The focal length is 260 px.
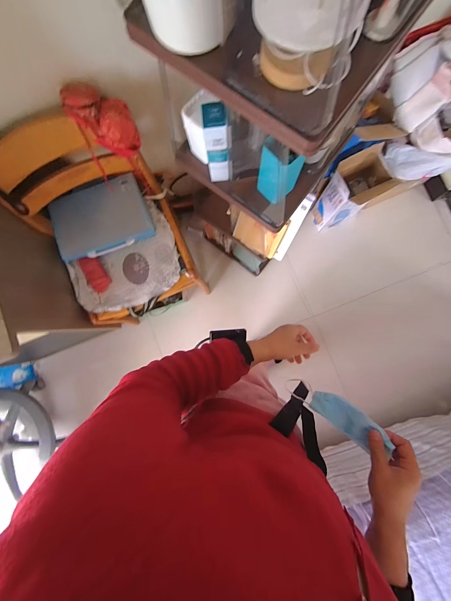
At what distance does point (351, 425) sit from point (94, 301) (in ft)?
2.93

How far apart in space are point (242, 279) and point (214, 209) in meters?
0.50

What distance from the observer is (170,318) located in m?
1.41

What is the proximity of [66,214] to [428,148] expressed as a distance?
52.08 inches

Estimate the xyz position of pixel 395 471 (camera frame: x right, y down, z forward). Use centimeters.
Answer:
(24.2, 24.4, 37.2)

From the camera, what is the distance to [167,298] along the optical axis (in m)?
1.29

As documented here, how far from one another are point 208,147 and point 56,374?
4.686ft

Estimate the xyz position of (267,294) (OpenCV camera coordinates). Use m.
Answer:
(0.233, -0.031, 1.438)

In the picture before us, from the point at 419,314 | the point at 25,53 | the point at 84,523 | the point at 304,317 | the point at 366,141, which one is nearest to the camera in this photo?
the point at 84,523

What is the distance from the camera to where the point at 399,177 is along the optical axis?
3.475 feet

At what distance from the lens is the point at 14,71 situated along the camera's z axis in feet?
2.33

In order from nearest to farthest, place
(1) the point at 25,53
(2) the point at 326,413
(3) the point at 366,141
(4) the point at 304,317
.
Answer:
(2) the point at 326,413
(1) the point at 25,53
(3) the point at 366,141
(4) the point at 304,317

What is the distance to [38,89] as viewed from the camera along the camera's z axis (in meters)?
0.77

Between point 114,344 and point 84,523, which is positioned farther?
point 114,344

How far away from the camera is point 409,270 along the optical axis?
5.072 ft

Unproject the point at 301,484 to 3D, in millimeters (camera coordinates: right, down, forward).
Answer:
(68, 165, 234)

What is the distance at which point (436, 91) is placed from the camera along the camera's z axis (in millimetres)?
905

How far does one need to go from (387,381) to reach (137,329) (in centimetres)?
160.1

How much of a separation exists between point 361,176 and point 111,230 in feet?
3.55

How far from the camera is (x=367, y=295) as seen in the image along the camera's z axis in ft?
5.60

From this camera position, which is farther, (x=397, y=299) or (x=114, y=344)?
(x=397, y=299)

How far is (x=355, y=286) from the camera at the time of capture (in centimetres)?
170.3
